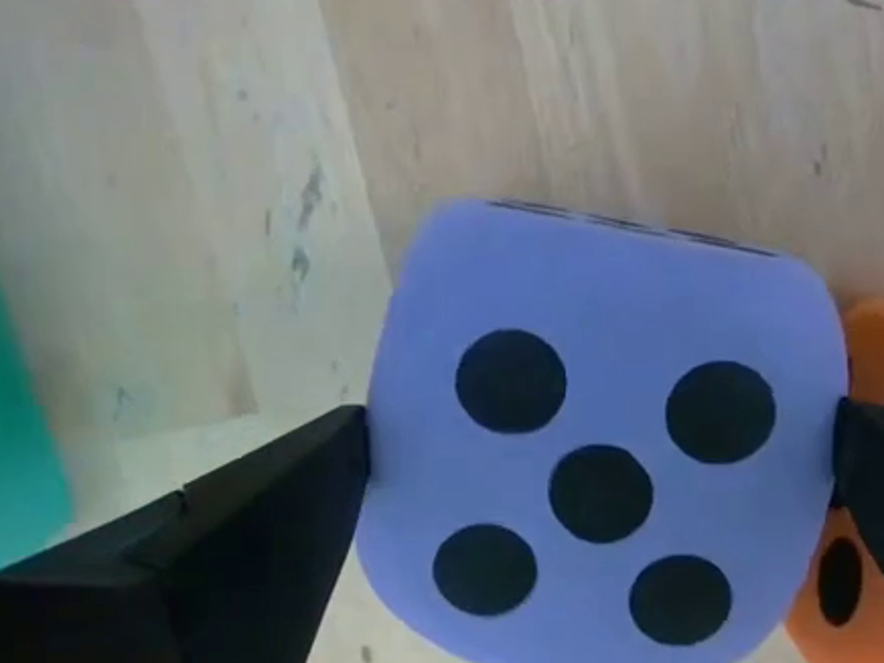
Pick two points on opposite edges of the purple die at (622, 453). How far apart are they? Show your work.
True size ≈ 7.6 cm
Edge pixels: (369, 412), (829, 488)
Size in pixels = √((829 − 369)² + (488 − 412)²) = 466 px
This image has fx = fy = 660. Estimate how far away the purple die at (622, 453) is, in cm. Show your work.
Distance from the camera = focal length × true size / size in pixels = 660 × 7.6 / 466 = 10.8 cm
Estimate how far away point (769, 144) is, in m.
0.168
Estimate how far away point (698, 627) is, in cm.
11.1
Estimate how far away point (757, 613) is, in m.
0.111
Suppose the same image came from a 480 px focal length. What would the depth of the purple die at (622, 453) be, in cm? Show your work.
Distance from the camera = focal length × true size / size in pixels = 480 × 7.6 / 466 = 7.8 cm
